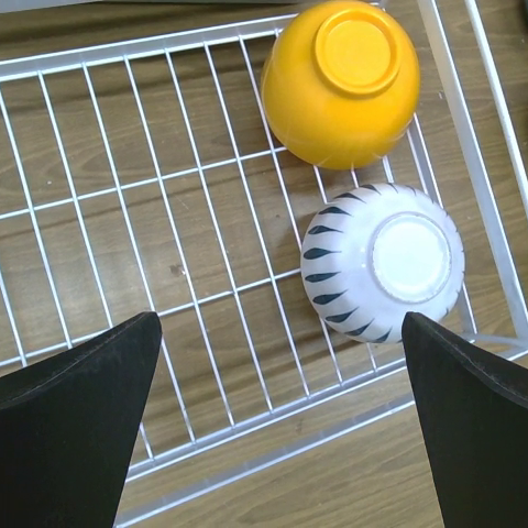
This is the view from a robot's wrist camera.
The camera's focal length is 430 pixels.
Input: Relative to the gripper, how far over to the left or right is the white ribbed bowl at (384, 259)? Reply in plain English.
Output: 0.057m to the right, more or less.
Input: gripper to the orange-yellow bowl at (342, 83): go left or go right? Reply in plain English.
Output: It's right for the orange-yellow bowl at (342, 83).
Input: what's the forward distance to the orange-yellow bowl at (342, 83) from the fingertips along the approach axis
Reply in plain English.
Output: About 0.162m, forward only.
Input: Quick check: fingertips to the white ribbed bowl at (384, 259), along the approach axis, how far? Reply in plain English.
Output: Roughly 0.088m.
